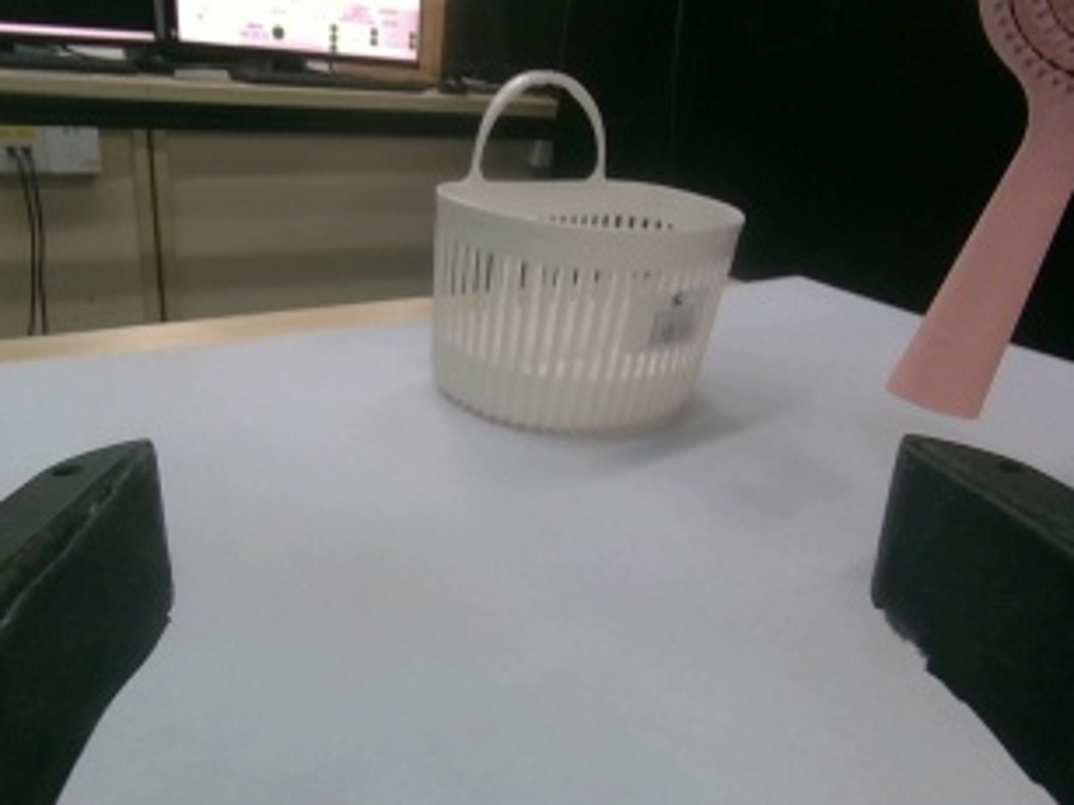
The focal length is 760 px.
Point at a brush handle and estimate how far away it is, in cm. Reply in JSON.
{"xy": [988, 281], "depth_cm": 24.7}
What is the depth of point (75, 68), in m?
1.410
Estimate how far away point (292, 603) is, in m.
0.242
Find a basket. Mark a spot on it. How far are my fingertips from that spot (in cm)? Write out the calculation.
Where the fingertips would meet: at (510, 470), depth ≈ 11.4 cm
Basket: at (585, 306), depth ≈ 33.1 cm
Forward = object depth − fingertip depth = 33.1 − 11.4 = 21.7 cm
Right of the fingertips ≈ 5.1 cm
Down from the fingertips ≈ -5.7 cm
Total distance = √(forward² + right² + down²) = √(21.7² + 5.1² + (-5.7)²) = 23.0 cm
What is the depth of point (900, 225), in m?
1.051
